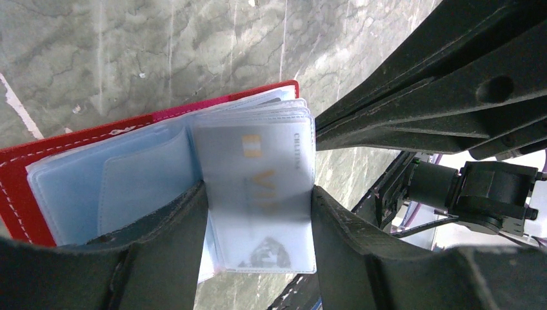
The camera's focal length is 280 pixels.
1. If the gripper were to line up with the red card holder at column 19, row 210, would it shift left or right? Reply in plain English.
The red card holder? left.
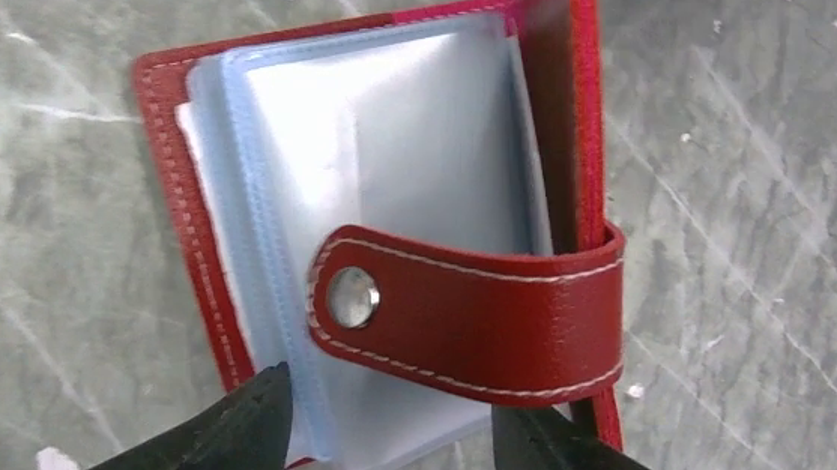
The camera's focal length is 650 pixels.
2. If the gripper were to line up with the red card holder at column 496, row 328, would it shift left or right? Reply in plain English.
The red card holder? right.
